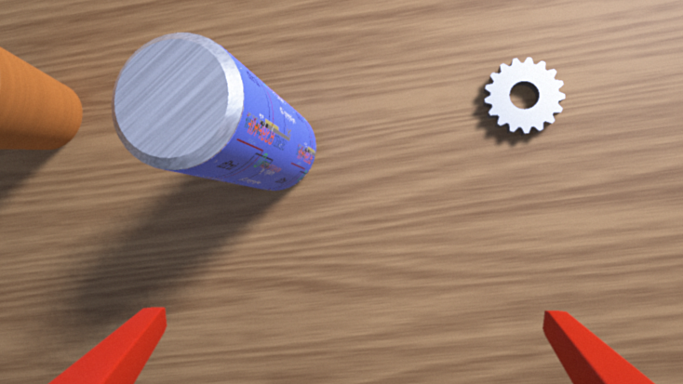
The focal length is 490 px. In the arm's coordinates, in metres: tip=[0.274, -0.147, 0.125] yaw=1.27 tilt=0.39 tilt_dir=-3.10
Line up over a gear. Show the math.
Gear: at (534, 82)
Spot straight below the gripper: (397, 257)
Error right in the picture ≈ 0.080 m
Error up in the picture ≈ 0.103 m
Picture right, in the arm's axes = (cos(yaw), sin(yaw)) = (cos(1.27), sin(1.27)) = (0.296, 0.955)
Picture up, in the arm's axes = (-sin(yaw), cos(yaw)) = (-0.955, 0.296)
Move = error right × picture right + error up × picture up = 0.080 × (0.296, 0.955) + 0.103 × (-0.955, 0.296) = (-0.075, 0.107) m
New position = tip + move = (0.274, -0.147) + (-0.075, 0.107) = (0.199, -0.040) m
Length of the move = √((-0.075)² + 0.107²) = 0.131 m
Lined up before moving (within 0.02 m)? 0.131 ≥ 0.02, so no
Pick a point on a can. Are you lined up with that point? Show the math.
Can: at (208, 116)
Spot straight below the gripper: (397, 257)
Error right in the picture ≈ -0.061 m
Error up in the picture ≈ 0.059 m
Picture right, in the arm's axes = (cos(yaw), sin(yaw)) = (cos(1.27), sin(1.27)) = (0.296, 0.955)
Picture up, in the arm's axes = (-sin(yaw), cos(yaw)) = (-0.955, 0.296)
Move = error right × picture right + error up × picture up = -0.061 × (0.296, 0.955) + 0.059 × (-0.955, 0.296) = (-0.074, -0.041) m
New position = tip + move = (0.274, -0.147) + (-0.074, -0.041) = (0.200, -0.188) m
Length of the move = √((-0.074)² + (-0.041)²) = 0.085 m
Lined up (within 0.02 m)? 0.085 ≥ 0.02, so no
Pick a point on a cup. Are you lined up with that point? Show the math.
Cup: at (16, 102)
Spot straight below the gripper: (397, 257)
Error right in the picture ≈ -0.206 m
Error up in the picture ≈ 0.085 m
Picture right, in the arm's axes = (cos(yaw), sin(yaw)) = (cos(1.27), sin(1.27)) = (0.296, 0.955)
Picture up, in the arm's axes = (-sin(yaw), cos(yaw)) = (-0.955, 0.296)
Move = error right × picture right + error up × picture up = -0.206 × (0.296, 0.955) + 0.085 × (-0.955, 0.296) = (-0.142, -0.172) m
New position = tip + move = (0.274, -0.147) + (-0.142, -0.172) = (0.132, -0.319) m
Length of the move = √((-0.142)² + (-0.172)²) = 0.223 m
Lined up (within 0.02 m)? 0.223 ≥ 0.02, so no
